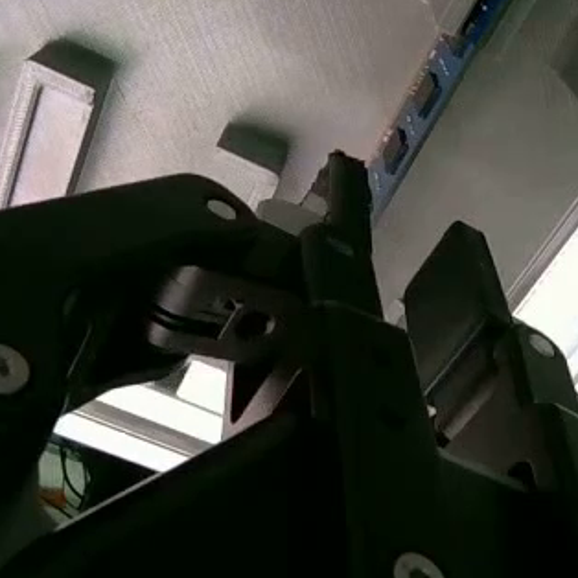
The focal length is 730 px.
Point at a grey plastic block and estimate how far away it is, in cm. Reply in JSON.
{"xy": [65, 78], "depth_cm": 16.7}
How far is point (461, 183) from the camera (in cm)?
19.2
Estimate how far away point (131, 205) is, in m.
0.10
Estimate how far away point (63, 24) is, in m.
0.17
